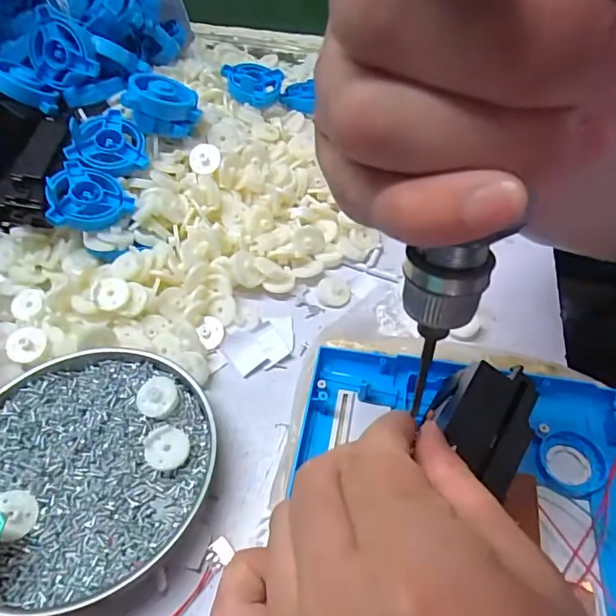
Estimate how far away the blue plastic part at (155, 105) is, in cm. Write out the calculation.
Endpoints: (120, 102), (198, 102)
Actual size ≈ 5.8 cm
Size in pixels = 198 − 120 = 78 px
Focal length ≈ 490 px
Depth = focal length × actual size / size in pixels = 490 × 5.8 / 78 = 36.4 cm
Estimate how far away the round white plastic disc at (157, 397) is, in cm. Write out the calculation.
Endpoints: (157, 375), (157, 420)
Actual size ≈ 2.5 cm
Size in pixels = 420 − 375 = 45 px
Depth = focal length × actual size / size in pixels = 490 × 2.5 / 45 = 27.2 cm
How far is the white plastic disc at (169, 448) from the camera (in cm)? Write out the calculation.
Endpoints: (167, 424), (167, 472)
Actual size ≈ 2.6 cm
Size in pixels = 472 − 424 = 48 px
Depth = focal length × actual size / size in pixels = 490 × 2.6 / 48 = 26.5 cm
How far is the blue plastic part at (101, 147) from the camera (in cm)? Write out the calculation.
Endpoints: (63, 149), (146, 149)
Actual size ≈ 6.0 cm
Size in pixels = 146 − 63 = 83 px
Depth = focal length × actual size / size in pixels = 490 × 6.0 / 83 = 35.4 cm
